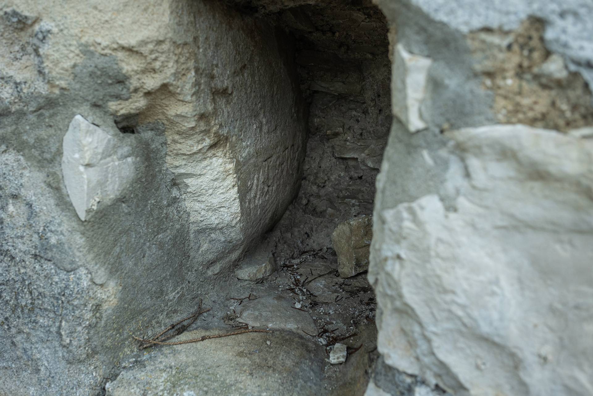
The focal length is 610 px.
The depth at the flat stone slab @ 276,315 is 0.50 meters.
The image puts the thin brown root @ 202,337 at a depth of 0.47 meters.
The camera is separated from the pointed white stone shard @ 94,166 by 0.39 meters.
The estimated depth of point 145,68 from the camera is 0.39 meters.
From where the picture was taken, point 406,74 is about 0.32 meters away.
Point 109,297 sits 0.42 meters from the camera.
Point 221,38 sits 0.43 meters from the camera.
